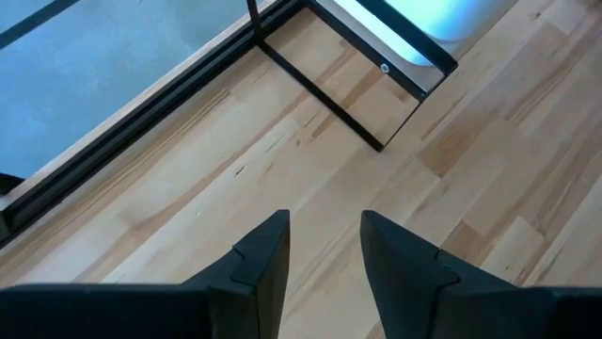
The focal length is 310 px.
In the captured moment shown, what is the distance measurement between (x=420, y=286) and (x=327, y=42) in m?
0.377

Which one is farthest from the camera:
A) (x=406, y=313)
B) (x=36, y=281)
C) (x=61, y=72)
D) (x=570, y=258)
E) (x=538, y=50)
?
(x=61, y=72)

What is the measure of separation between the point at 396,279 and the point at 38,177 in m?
0.387

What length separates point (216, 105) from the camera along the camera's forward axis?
14.11 inches

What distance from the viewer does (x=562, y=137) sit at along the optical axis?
0.369 m

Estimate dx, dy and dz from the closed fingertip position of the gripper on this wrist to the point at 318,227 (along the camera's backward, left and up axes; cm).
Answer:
(-21.6, -0.6, -4.0)

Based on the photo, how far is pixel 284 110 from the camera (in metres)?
0.361

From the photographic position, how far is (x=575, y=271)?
12.82 inches

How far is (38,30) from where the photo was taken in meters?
1.397

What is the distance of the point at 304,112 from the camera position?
0.362m

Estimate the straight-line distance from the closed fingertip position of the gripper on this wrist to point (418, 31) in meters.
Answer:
0.140

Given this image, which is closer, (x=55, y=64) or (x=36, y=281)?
(x=36, y=281)

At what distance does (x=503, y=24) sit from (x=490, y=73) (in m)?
0.087

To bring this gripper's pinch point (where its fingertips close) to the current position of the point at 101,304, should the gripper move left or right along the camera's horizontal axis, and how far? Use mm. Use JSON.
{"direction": "left", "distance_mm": 33}

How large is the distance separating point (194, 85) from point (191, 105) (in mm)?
24

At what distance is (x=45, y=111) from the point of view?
1288 millimetres

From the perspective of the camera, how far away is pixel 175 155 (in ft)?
1.114

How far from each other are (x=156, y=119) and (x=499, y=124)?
0.408 m

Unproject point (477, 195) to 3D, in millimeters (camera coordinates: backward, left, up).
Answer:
(-344, -198, -26)

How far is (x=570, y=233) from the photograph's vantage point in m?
0.337

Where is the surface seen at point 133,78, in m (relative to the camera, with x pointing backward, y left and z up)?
(-1.350, 0.760, 0.419)

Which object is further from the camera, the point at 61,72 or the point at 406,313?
the point at 61,72

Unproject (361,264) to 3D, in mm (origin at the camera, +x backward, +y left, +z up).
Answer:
(-318, -61, -96)

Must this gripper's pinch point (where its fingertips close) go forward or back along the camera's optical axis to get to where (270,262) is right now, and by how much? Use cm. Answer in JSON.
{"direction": "back", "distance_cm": 4.1}

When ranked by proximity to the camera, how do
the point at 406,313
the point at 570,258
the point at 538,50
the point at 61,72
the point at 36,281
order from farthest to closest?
the point at 61,72 > the point at 538,50 > the point at 570,258 > the point at 36,281 > the point at 406,313

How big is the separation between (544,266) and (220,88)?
41.4cm

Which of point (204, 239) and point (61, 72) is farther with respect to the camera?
point (61, 72)
